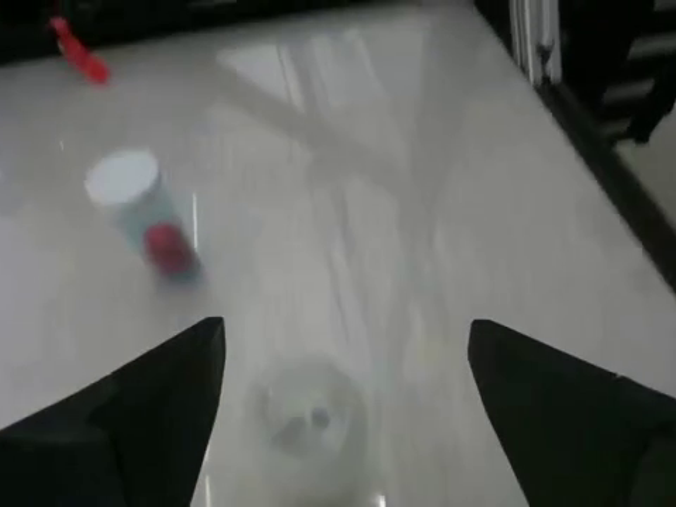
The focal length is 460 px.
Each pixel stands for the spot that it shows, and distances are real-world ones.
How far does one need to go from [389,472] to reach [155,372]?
0.098m

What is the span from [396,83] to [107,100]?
0.519ft

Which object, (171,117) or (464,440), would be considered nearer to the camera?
(464,440)

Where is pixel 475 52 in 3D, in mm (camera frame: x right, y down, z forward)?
(74, -109, 254)

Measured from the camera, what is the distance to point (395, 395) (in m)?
0.158

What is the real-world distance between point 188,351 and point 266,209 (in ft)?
0.406

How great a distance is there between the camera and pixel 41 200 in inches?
8.19

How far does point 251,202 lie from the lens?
0.204 metres

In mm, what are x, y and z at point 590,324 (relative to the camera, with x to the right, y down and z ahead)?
(93, 26, 173)

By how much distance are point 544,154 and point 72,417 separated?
21.3 cm

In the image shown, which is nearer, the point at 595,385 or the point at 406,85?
the point at 595,385

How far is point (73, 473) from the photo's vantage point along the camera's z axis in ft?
0.158

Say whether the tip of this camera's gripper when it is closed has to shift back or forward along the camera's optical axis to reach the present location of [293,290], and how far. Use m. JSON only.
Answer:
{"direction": "forward", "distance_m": 0.070}

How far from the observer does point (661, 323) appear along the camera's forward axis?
0.569 feet

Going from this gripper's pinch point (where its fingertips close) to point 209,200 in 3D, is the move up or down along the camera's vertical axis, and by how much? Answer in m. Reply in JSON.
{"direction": "up", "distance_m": 0.044}

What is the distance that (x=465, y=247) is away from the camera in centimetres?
19.0

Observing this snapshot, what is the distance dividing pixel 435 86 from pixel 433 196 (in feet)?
0.238

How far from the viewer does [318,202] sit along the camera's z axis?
203 mm

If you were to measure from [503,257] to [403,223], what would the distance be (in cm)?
4.2

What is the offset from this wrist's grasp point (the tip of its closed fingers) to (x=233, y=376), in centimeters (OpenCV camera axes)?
(-4.1, 2.4, 5.3)

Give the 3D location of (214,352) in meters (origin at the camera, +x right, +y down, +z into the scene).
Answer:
(-0.026, 0.021, 0.095)

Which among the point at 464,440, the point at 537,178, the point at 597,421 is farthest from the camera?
the point at 537,178

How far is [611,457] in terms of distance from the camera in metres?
0.066

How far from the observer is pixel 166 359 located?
7.9 cm

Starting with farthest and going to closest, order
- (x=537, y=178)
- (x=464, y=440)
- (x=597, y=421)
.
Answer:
(x=537, y=178)
(x=464, y=440)
(x=597, y=421)

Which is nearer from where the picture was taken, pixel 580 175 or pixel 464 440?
pixel 464 440

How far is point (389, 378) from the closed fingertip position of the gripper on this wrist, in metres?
0.058
